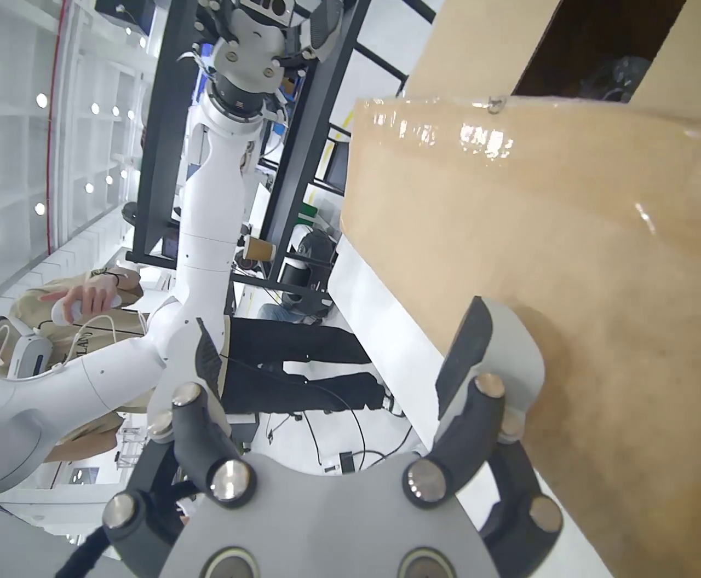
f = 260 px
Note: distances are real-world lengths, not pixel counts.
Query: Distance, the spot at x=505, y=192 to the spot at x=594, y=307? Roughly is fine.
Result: A straight line from the spot at x=505, y=192 to the spot at x=594, y=307 would be 60 millimetres long.
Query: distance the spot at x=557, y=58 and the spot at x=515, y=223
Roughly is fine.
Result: The spot at x=557, y=58 and the spot at x=515, y=223 are 188 millimetres apart.
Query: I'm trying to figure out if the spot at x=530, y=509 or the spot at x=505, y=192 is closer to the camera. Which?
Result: Comparing how far the spot at x=530, y=509 and the spot at x=505, y=192 are from the camera, the nearer is the spot at x=530, y=509.
